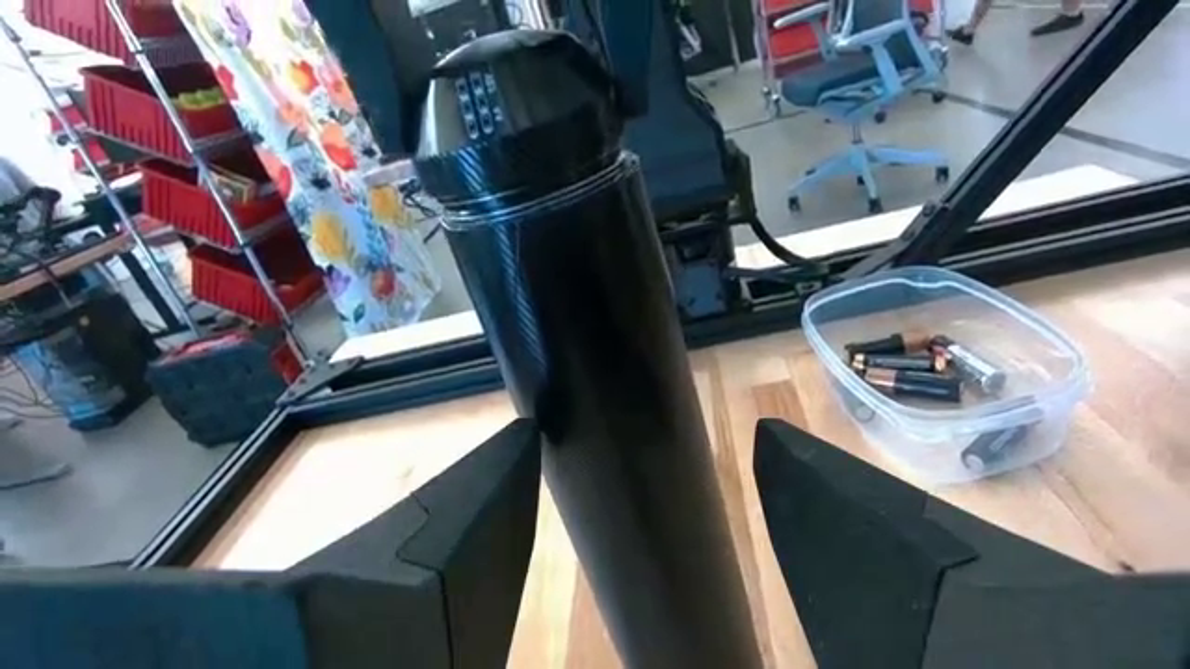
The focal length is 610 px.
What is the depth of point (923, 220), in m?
0.39
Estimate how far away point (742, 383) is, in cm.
38.5
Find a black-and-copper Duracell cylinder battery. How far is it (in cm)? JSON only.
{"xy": [977, 370], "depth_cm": 31.3}
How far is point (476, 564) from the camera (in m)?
0.07
